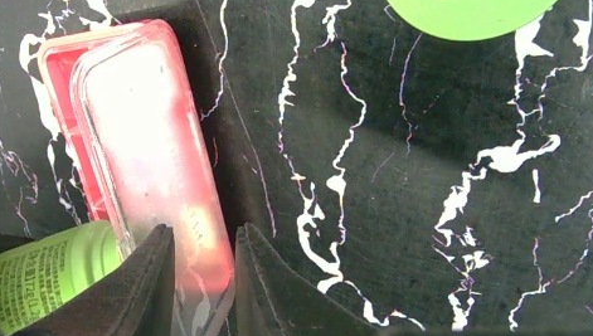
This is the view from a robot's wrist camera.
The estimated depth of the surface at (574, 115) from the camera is 16.8 cm.
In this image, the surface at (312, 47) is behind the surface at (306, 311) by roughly 9.8 cm.
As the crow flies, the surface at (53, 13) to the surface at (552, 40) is 18.4 cm.
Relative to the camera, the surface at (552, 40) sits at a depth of 16.1 cm.
